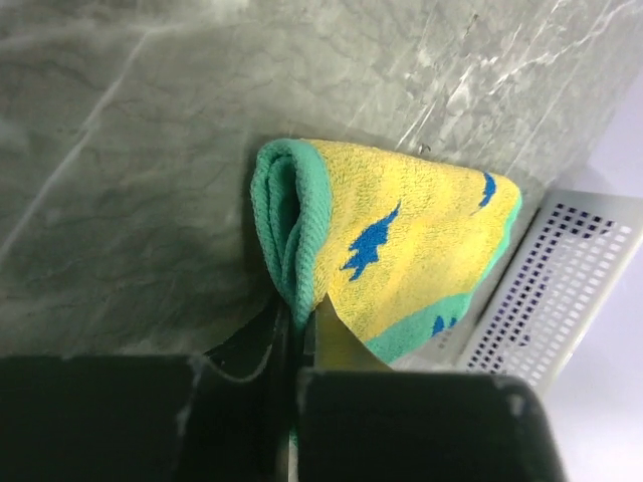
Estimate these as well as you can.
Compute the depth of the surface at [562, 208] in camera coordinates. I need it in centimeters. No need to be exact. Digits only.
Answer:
45
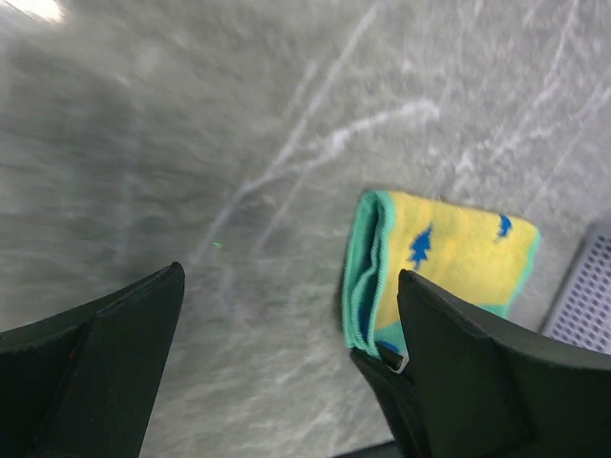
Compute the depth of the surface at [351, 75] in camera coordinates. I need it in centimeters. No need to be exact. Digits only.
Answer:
21
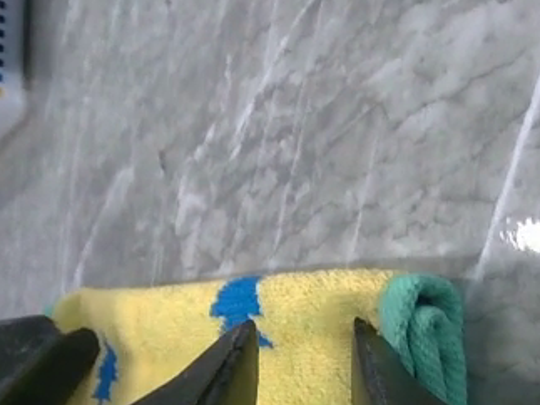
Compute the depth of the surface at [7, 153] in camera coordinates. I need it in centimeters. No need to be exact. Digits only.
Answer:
54
